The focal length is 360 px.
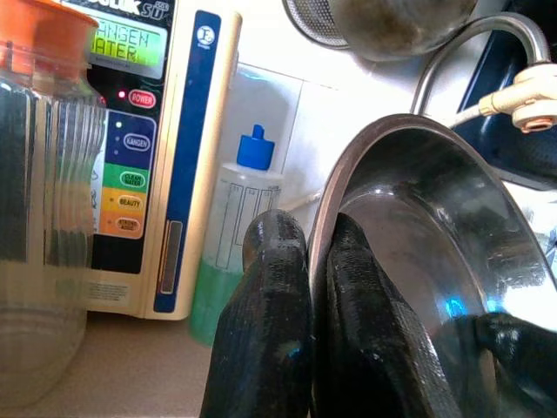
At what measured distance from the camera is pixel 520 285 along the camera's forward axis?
187 millimetres

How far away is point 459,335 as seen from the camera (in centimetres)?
17.8

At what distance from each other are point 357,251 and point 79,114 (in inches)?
8.14

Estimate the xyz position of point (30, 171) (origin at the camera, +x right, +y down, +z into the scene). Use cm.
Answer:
(-14.1, -2.2, 19.5)

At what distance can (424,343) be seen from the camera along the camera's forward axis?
60 mm

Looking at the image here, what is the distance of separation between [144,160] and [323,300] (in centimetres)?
22.8

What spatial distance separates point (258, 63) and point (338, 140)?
147 mm

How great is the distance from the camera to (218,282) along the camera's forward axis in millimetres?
306

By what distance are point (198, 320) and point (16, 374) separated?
134mm

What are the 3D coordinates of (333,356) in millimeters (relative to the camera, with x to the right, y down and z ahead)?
(9, 27, 64)

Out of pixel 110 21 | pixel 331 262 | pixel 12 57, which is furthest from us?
pixel 110 21

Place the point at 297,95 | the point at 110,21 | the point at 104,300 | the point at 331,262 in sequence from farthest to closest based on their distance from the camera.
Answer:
the point at 297,95, the point at 104,300, the point at 110,21, the point at 331,262

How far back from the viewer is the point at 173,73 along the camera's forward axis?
25.2cm

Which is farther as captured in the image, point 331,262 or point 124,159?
point 124,159

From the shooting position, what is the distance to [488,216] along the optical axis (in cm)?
18.6

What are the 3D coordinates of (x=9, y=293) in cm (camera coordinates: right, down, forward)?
(-17.0, 5.1, 21.7)

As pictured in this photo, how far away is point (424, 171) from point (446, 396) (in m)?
0.137

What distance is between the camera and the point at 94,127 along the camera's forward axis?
0.235 meters

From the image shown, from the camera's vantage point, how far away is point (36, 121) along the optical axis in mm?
188

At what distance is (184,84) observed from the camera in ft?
0.838

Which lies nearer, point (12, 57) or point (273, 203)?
point (12, 57)

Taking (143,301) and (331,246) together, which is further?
(143,301)

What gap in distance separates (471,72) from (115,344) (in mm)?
537
